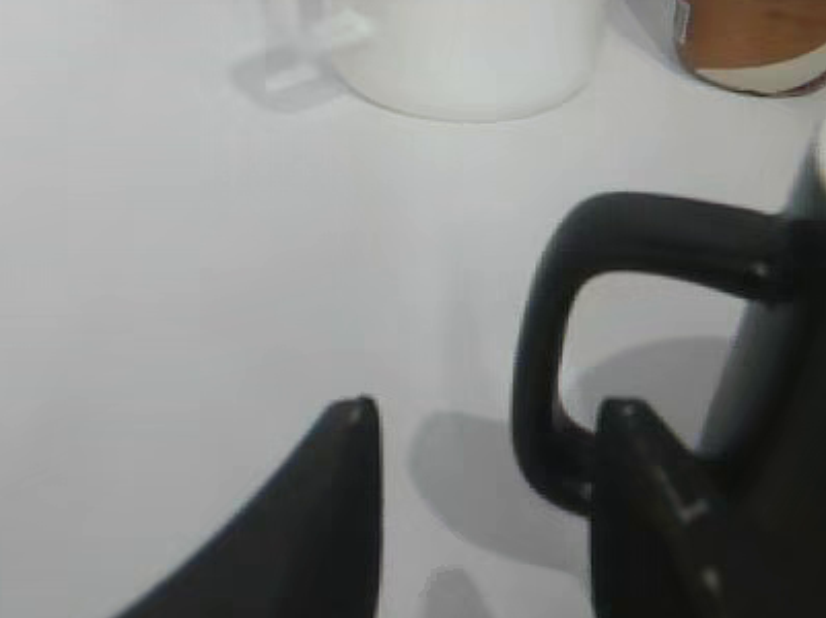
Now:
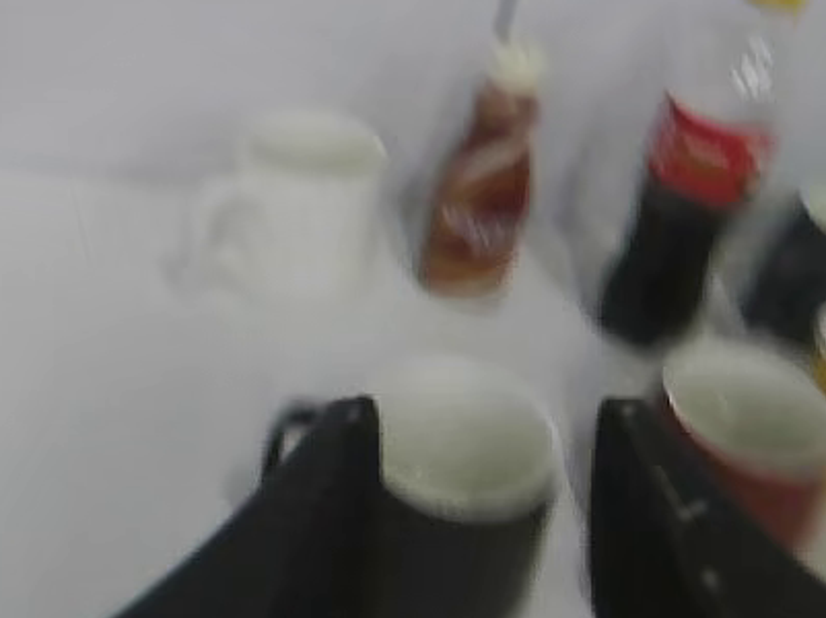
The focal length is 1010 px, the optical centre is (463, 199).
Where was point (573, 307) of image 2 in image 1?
out of view
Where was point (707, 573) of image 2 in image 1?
on the gripper
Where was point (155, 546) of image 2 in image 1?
hidden
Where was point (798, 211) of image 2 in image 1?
out of view
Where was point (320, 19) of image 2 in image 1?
out of view
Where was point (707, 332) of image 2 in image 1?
out of view
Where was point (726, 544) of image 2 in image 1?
on the gripper
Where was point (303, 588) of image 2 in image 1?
on the gripper
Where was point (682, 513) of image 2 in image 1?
on the gripper
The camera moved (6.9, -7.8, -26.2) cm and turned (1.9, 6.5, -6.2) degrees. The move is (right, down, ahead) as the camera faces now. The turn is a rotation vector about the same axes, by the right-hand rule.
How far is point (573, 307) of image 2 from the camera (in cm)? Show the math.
Match in image 1: out of view, so can't triangulate
Depth ~ 62.5 cm
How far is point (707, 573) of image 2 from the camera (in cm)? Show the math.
Match in image 1: it moves with the camera, so can't triangulate
Depth ~ 8.1 cm
